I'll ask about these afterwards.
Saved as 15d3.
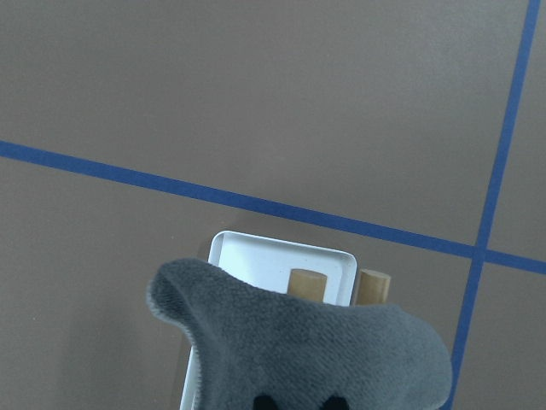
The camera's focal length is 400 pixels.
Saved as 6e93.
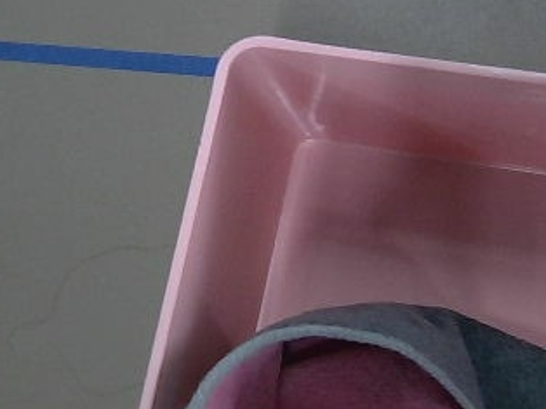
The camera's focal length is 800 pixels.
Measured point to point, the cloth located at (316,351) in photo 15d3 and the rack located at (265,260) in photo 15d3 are 15.7 cm apart.
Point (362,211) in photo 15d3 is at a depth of 29.6 cm.
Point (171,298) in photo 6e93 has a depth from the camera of 27.6 cm.
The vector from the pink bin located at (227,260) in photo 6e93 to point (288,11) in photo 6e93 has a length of 14.6 cm.
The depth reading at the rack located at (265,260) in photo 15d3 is 28.4 cm.
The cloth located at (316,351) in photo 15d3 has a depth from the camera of 12.9 cm.
